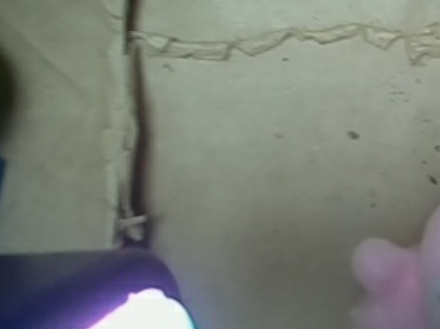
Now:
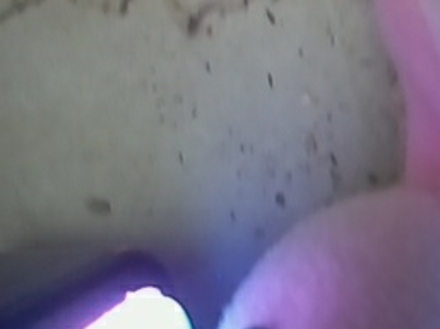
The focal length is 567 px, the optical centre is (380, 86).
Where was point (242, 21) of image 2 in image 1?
[438, 63]
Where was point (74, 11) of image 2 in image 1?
[365, 45]
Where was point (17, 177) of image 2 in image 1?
[325, 114]
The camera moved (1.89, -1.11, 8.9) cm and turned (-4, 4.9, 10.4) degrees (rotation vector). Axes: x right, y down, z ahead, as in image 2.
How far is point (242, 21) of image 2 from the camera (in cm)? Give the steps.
Same point in image 1: (438, 63)
Lens distortion: small
With the camera's turn undone = (438, 63) rotated by (4, -4.9, -10.4) degrees = (381, 18)
Parallax in x = 381 − 242 = 139 px
Pixels from centre = 381 − 380 = 1 px
Depth = (focal length × move right − pixels from centre × move ahead) / parallax = (567 × 1.89 − 1 × 8.9) / 139 = (1071.63 − 8.9) / 139 = 1062.73 / 139 = 7.6 cm
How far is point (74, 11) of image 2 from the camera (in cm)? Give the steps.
Same point in image 1: (365, 45)
Lens distortion: too large to triangulate
Estimated depth ≈ 7.3 cm
